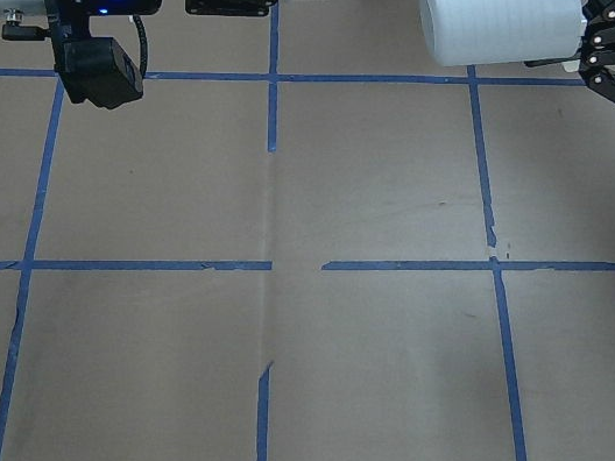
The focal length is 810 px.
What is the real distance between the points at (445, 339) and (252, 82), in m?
0.373
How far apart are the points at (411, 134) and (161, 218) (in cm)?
29.9
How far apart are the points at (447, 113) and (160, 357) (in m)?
0.421
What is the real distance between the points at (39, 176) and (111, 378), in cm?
24.6
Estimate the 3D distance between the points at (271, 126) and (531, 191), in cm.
30.4
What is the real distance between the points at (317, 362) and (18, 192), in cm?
37.5
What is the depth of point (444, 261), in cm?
86.4
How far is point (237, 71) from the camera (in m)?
0.974
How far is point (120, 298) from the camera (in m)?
0.830
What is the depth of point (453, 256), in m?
0.866
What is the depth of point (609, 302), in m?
0.853
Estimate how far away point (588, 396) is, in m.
0.802
